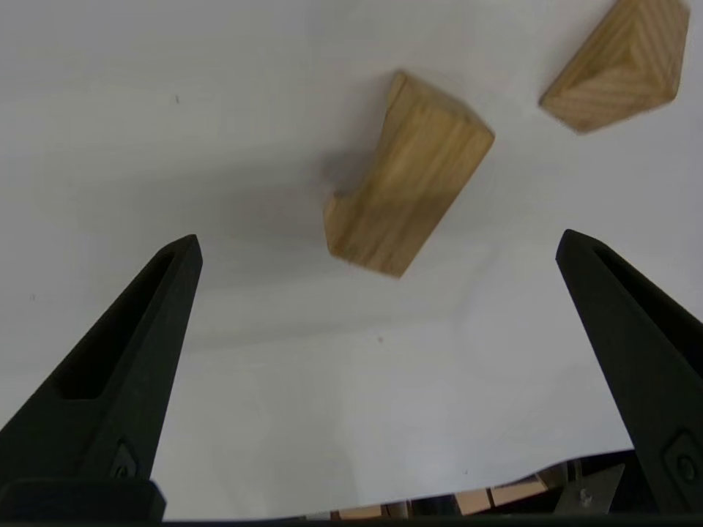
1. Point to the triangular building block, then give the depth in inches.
(617, 66), 5.7 in
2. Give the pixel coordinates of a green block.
The camera can't see the green block from here.
